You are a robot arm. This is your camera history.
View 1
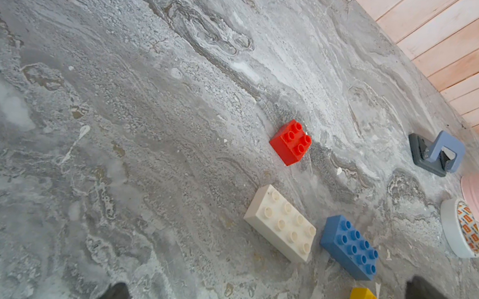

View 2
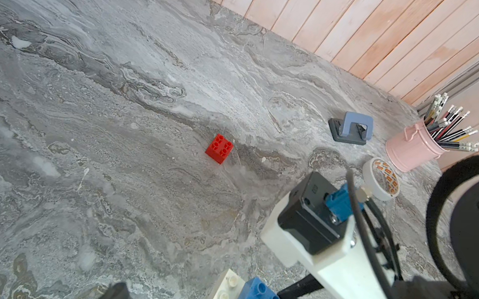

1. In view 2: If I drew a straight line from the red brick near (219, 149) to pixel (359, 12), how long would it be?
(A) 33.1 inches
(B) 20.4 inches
B
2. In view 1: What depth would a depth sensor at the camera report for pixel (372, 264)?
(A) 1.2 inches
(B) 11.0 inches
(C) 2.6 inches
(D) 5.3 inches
B
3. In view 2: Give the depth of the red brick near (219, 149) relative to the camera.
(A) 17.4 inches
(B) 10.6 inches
A
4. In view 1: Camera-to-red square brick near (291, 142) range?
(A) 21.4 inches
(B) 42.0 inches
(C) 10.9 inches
C
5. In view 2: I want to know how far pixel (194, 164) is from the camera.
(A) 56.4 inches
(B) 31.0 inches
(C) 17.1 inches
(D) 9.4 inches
C
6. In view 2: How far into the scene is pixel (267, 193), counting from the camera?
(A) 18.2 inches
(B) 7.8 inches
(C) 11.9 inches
A
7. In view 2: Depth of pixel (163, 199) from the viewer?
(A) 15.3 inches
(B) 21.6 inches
A
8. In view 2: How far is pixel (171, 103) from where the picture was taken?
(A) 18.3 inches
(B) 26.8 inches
A
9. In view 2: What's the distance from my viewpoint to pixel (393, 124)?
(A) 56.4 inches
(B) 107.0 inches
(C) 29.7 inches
C
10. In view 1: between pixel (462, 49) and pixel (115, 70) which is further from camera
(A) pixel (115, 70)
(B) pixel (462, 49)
B
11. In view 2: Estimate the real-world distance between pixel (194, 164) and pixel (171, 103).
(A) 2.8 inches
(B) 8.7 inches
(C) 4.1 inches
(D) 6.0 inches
C
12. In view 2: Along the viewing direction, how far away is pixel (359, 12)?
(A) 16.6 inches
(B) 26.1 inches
B
